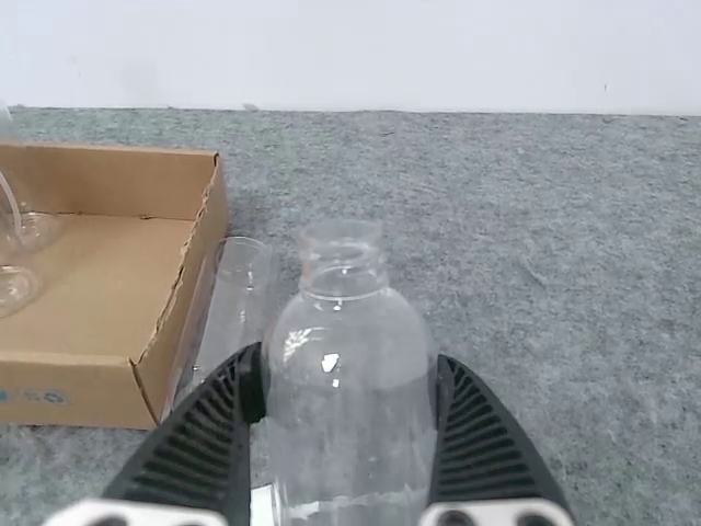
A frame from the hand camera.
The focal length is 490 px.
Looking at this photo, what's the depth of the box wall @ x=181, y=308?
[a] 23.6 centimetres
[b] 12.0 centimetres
[a]
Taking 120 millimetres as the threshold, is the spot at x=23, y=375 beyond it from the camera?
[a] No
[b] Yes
[b]
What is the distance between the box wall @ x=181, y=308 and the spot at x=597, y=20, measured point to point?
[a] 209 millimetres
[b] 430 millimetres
[b]
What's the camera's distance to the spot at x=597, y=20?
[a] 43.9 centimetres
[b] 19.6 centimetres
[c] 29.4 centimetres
[a]
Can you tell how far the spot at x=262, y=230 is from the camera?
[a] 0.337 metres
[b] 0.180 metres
[a]
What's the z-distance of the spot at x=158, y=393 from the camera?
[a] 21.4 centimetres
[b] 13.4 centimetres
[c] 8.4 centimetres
[a]
